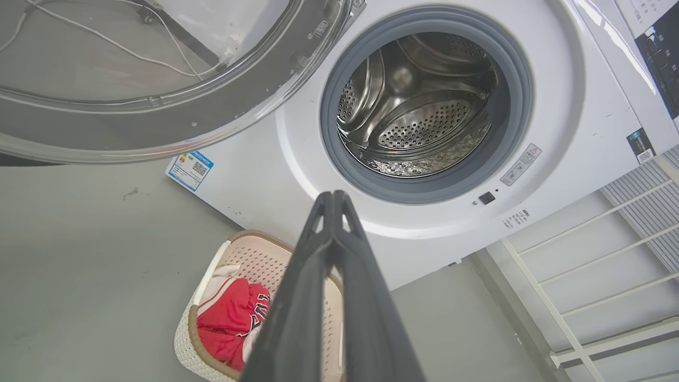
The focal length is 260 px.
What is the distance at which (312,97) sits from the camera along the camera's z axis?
1.482ft

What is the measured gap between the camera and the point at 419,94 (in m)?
0.782

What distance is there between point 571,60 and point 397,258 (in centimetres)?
47.4

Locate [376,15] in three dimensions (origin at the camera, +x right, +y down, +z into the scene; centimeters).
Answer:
(5.6, -24.7, 37.3)

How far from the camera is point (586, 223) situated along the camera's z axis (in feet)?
4.859

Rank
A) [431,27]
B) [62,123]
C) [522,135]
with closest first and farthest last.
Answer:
[62,123], [431,27], [522,135]

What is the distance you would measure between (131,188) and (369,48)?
549 millimetres

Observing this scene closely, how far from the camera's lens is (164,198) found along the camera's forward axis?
57.5 cm

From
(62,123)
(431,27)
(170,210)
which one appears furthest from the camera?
(170,210)

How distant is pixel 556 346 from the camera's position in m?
1.661

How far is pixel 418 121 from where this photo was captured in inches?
32.65

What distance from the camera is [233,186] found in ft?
1.850

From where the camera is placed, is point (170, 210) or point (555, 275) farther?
point (555, 275)

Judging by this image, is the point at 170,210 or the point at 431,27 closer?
the point at 431,27

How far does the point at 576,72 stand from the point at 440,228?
347mm

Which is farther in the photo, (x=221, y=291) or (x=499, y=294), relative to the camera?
(x=499, y=294)

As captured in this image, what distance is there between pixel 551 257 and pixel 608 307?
0.400 m

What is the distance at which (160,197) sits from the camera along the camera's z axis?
57.2 centimetres

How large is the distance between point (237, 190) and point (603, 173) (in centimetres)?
68.8

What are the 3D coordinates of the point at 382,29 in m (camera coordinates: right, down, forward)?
(0.067, -0.231, 0.383)

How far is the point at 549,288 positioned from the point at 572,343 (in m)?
0.351

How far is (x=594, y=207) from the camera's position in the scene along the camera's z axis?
147.7 centimetres

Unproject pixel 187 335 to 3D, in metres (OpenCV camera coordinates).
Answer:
(-0.202, 0.204, 0.344)
